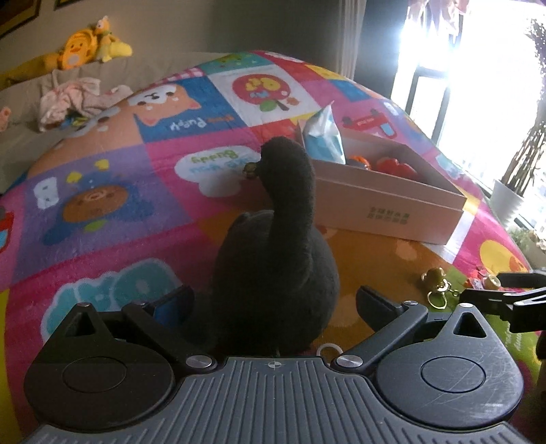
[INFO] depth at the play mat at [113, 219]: 8.6 in.
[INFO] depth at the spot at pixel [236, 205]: 10.6 in.
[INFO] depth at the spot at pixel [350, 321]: 6.5 in.
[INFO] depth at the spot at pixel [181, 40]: 41.7 in.
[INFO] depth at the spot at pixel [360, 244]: 9.5 in.
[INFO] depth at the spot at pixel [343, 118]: 20.9 in.
